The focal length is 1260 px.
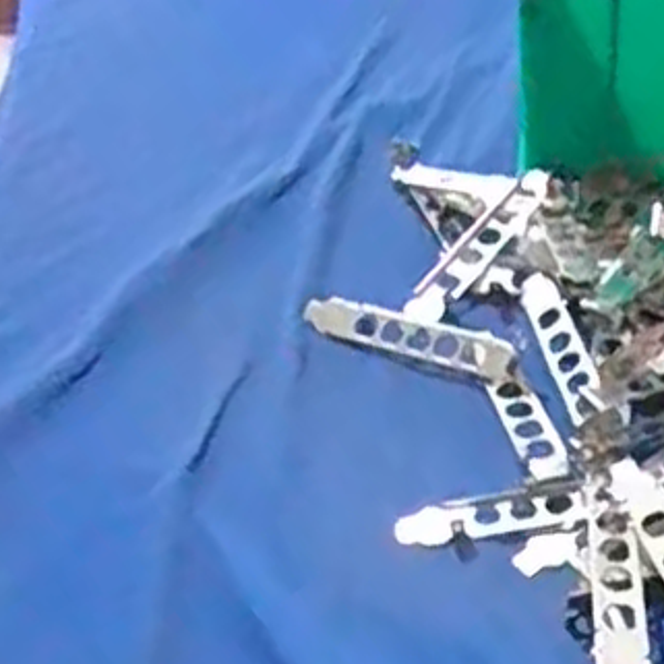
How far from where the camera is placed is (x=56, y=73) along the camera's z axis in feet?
3.197

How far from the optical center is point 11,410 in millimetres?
609

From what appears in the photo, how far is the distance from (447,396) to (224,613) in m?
0.155

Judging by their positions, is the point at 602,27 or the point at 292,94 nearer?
the point at 602,27

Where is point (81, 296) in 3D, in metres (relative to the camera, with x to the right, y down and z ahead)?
(-0.129, -0.017, 0.682)

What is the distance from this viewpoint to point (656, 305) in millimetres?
587

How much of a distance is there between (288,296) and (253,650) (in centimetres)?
23.1

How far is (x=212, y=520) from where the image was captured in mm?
543

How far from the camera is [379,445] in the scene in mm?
576

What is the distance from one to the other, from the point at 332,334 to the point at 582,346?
128 millimetres

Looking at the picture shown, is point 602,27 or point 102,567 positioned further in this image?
point 602,27

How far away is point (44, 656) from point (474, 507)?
180mm

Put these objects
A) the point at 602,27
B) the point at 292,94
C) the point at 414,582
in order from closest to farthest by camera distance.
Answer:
the point at 414,582 → the point at 602,27 → the point at 292,94

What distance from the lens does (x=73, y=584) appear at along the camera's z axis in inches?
20.31

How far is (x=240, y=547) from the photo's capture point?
20.89 inches

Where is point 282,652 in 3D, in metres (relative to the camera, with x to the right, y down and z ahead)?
(-0.019, 0.123, 0.477)

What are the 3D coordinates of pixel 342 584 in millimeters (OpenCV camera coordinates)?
(4, 102, 507)

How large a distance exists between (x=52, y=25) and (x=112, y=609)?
60.7 cm

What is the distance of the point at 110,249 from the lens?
0.723 meters

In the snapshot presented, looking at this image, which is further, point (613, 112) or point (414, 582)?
point (613, 112)

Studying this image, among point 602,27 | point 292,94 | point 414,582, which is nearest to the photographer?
point 414,582

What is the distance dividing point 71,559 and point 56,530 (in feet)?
0.063

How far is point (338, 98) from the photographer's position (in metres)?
0.839
